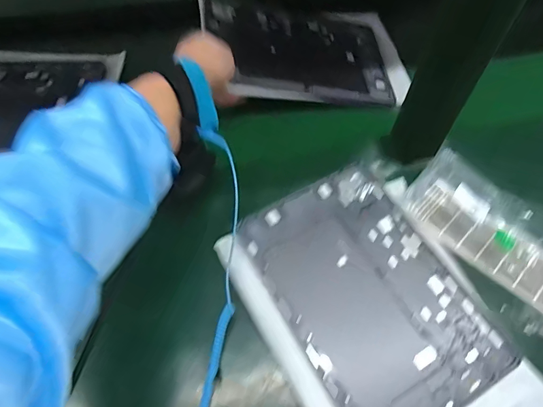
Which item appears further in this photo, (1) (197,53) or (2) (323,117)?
(2) (323,117)

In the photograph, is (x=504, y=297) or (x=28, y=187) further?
(x=504, y=297)

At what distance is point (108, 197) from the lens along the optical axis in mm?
259

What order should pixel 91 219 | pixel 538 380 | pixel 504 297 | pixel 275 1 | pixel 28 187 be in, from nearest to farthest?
pixel 28 187 → pixel 91 219 → pixel 538 380 → pixel 504 297 → pixel 275 1

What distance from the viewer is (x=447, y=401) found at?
1.100 ft

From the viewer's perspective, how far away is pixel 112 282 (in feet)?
1.228

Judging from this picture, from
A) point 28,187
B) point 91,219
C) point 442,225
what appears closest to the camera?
point 28,187

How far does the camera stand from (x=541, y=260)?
402 mm

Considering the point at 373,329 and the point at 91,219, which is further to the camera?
the point at 373,329

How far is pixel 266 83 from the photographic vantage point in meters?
0.496

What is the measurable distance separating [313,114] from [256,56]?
0.351ft

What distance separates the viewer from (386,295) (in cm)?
38.4

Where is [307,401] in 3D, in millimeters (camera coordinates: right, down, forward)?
(32, 174, 337)

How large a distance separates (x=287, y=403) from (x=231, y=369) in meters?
0.067

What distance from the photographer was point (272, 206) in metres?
0.426

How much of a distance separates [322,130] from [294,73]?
92 mm

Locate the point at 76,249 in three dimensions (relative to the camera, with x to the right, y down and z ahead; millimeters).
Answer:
(-114, 27, 233)

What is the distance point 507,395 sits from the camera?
33.4 cm

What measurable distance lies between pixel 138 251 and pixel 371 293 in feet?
0.760

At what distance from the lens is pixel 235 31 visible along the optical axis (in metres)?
0.529

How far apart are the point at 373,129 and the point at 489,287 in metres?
0.222

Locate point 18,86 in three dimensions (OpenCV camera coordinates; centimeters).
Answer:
(-33.6, -15.5, 54.1)

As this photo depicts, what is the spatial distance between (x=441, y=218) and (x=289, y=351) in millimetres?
222
